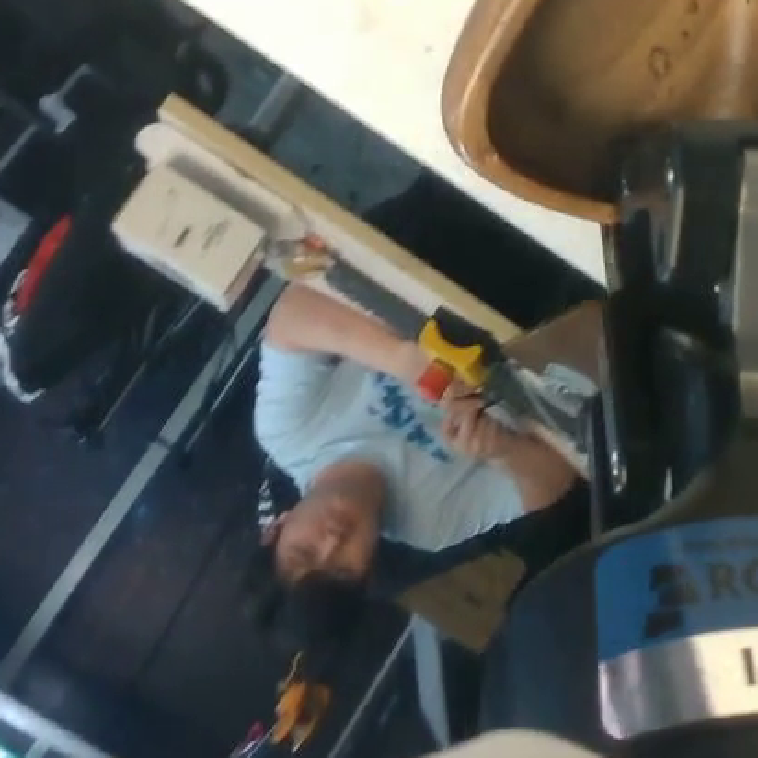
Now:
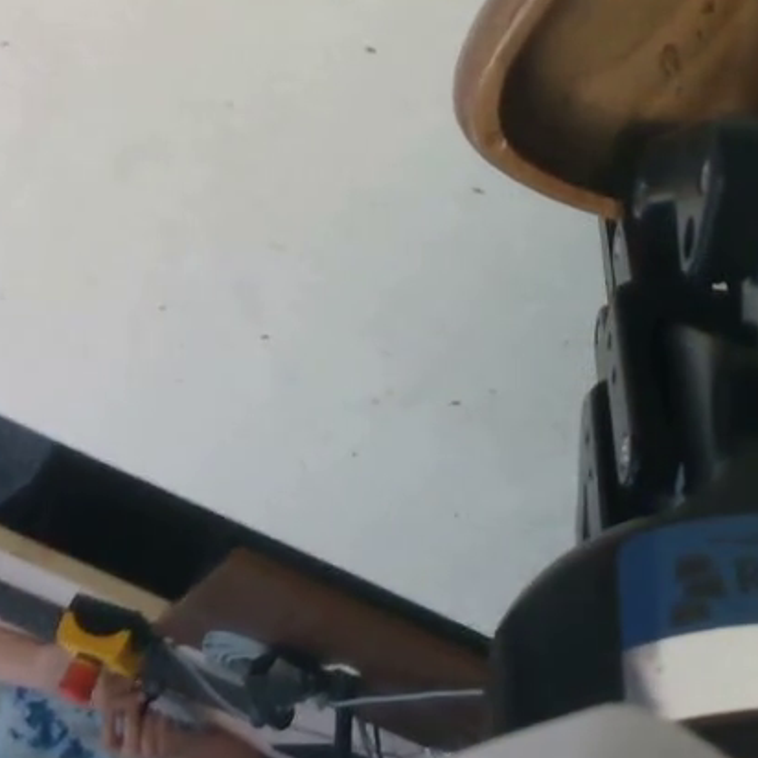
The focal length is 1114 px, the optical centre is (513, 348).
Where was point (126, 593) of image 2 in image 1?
[481, 312]
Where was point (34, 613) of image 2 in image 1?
[401, 314]
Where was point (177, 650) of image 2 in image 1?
[519, 372]
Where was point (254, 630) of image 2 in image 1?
[592, 371]
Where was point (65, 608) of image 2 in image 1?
[428, 316]
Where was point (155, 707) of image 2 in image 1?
[489, 412]
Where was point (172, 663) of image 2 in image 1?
[512, 381]
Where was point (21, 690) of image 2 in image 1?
[381, 375]
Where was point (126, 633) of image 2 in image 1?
[478, 348]
